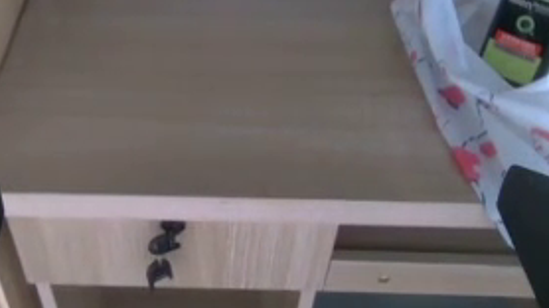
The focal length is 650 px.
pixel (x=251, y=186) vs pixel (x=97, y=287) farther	pixel (x=97, y=287)
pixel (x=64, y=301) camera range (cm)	64.4
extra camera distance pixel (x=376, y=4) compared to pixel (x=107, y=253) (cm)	16.6
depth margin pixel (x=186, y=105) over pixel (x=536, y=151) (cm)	7.7
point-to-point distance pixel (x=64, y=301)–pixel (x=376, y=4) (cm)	44.6
